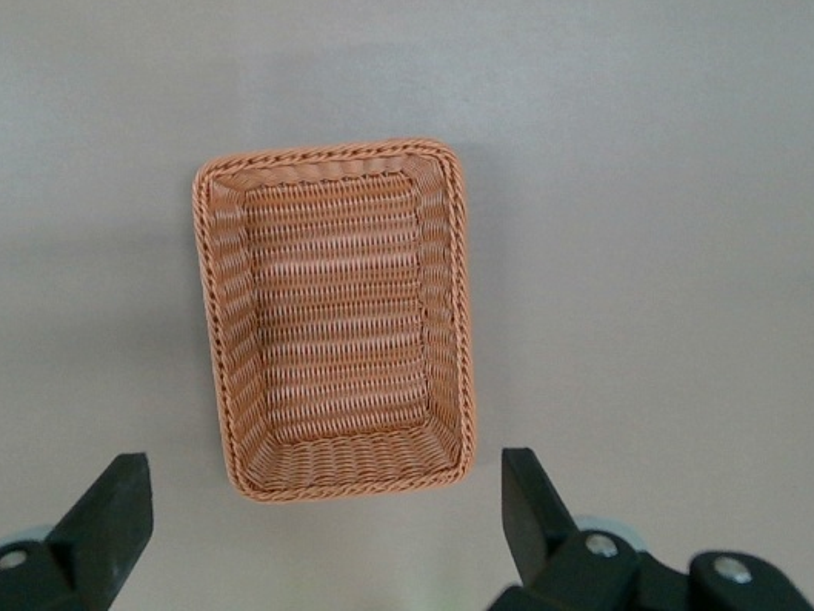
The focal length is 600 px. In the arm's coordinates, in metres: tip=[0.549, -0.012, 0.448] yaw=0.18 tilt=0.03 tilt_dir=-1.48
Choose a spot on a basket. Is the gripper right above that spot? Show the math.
Basket: pixel (333, 153)
Spot straight below the gripper: (352, 239)
Gap right in the picture ~ -0.015 m
Gap up in the picture ~ 0.086 m
Picture right, in the arm's axes = (cos(yaw), sin(yaw)) = (cos(0.18), sin(0.18)) = (0.984, 0.179)
Picture up, in the arm's axes = (-sin(yaw), cos(yaw)) = (-0.179, 0.984)
Move = gap right * picture right + gap up * picture up = -0.015 * (0.984, 0.179) + 0.086 * (-0.179, 0.984) = (-0.030, 0.082) m
Target = tip + move = (0.549, -0.012) + (-0.030, 0.082) = (0.519, 0.070) m
Length of the move = sqrt((-0.030)**2 + 0.082**2) = 0.087 m
Lined up (within 0.02 m)? 0.087 >= 0.02, so no
